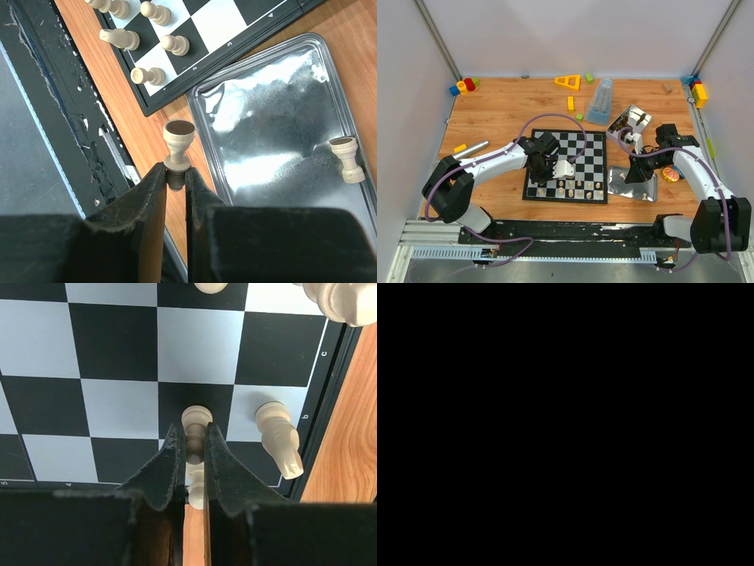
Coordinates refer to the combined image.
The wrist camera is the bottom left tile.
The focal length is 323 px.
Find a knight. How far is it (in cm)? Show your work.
Pixel: (278, 437)
Edge pixels: (263, 447), (297, 433)
Span in pixels = √((297 - 263)² + (447 - 433)²) = 37 px
Real span ≈ 1.6 cm
Depth = focal length × real span / span in pixels = 323 × 1.6 / 37 = 14.0 cm
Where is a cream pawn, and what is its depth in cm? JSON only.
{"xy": [197, 416], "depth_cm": 14.9}
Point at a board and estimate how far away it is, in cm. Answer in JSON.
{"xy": [102, 328], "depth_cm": 13.4}
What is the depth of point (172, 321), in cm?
13.3
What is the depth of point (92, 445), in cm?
17.0
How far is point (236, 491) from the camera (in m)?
0.075
